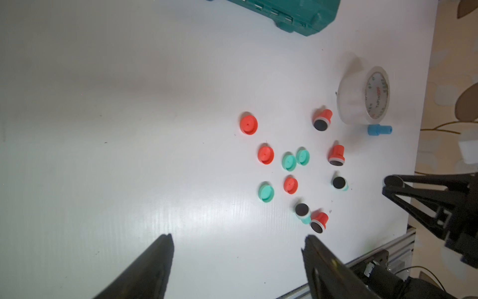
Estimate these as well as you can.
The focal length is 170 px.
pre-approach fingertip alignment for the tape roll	21.8 centimetres to the right and 4.5 centimetres up
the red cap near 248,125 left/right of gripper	right
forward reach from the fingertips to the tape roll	23.9 centimetres
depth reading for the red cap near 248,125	24.3 centimetres
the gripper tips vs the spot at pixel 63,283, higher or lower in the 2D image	higher
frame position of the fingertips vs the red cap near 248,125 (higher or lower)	lower
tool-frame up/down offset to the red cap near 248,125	0.7 centimetres up
